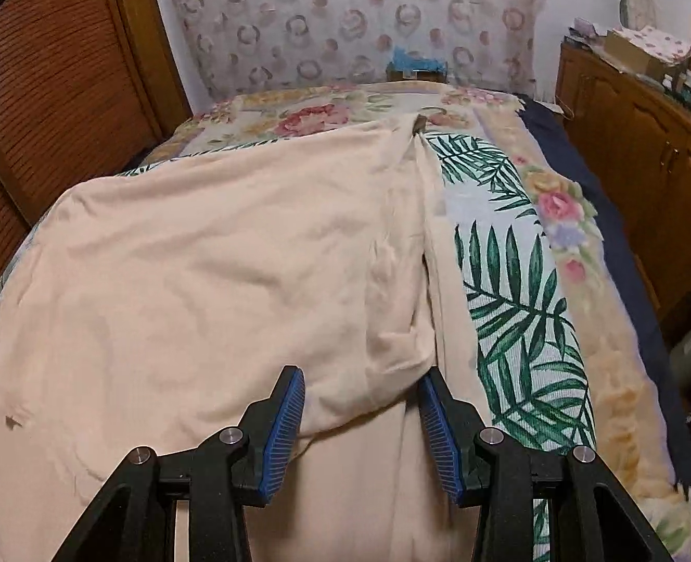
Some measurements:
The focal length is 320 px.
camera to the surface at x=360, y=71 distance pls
~164.4 centimetres
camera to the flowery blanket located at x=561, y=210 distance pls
~57.6 centimetres
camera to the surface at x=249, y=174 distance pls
~23.5 centimetres
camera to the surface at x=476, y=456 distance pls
~7.0 centimetres
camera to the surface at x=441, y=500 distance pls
~9.6 centimetres
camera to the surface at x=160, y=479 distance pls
~6.2 centimetres
